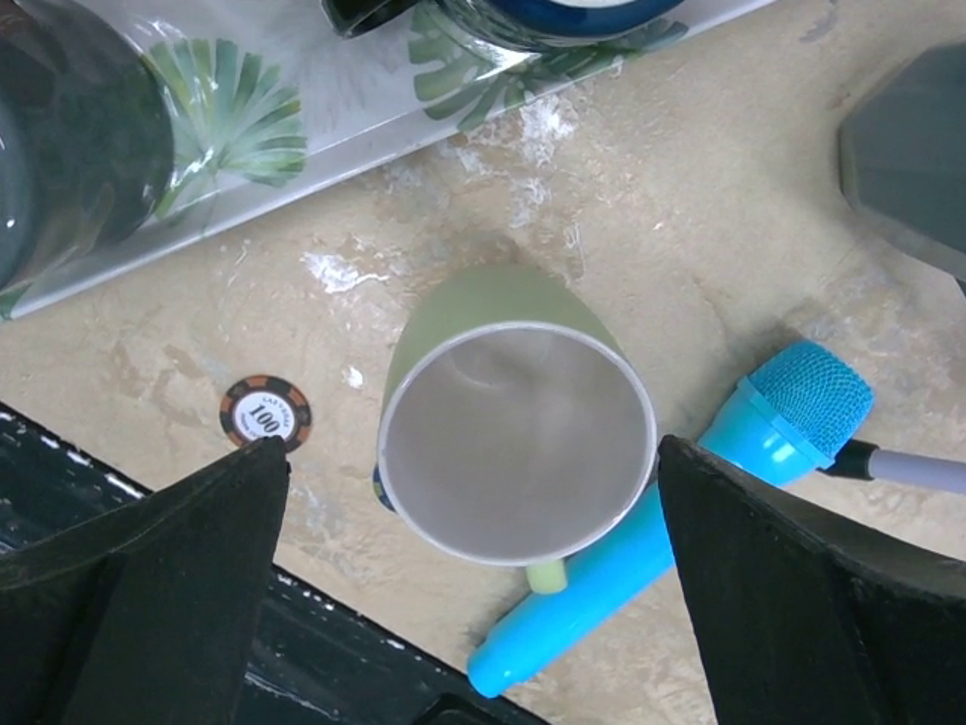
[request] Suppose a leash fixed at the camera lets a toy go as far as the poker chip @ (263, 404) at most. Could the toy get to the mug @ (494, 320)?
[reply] yes
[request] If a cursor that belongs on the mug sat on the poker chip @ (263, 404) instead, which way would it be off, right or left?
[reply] left
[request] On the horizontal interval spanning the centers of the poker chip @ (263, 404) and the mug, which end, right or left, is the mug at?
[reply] right
